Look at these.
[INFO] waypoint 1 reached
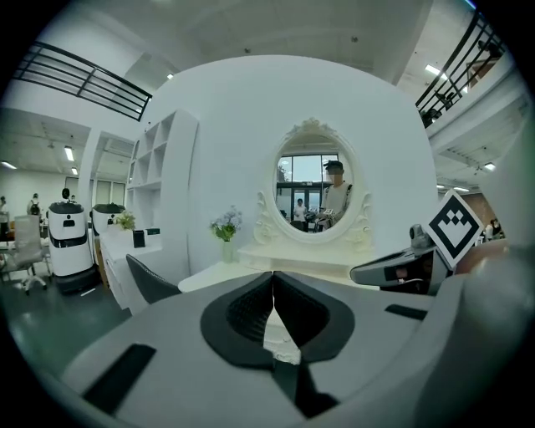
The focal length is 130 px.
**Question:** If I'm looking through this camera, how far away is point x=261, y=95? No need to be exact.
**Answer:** 78 cm

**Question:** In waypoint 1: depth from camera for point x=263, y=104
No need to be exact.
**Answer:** 78 cm

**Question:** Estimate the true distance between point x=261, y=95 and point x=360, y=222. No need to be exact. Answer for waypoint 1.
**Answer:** 112 cm

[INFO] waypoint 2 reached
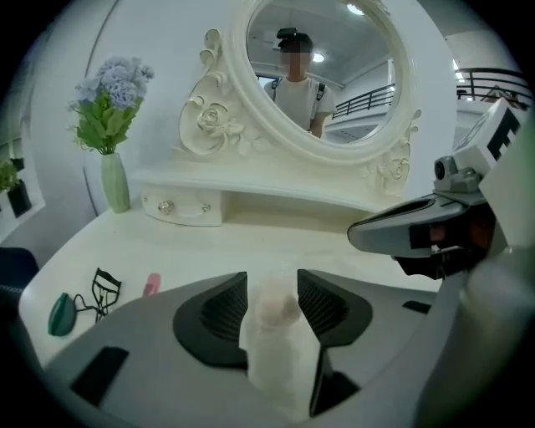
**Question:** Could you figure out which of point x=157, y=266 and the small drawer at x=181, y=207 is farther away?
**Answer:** the small drawer at x=181, y=207

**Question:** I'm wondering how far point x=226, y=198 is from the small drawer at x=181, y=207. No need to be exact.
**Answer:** 8 cm

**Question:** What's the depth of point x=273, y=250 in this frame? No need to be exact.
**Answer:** 20 cm

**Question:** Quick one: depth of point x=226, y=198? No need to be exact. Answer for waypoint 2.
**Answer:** 22 cm

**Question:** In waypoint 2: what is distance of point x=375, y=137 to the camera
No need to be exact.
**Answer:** 25 cm

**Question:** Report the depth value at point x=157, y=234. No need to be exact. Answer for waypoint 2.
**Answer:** 17 cm

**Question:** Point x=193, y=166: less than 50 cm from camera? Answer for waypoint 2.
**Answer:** yes

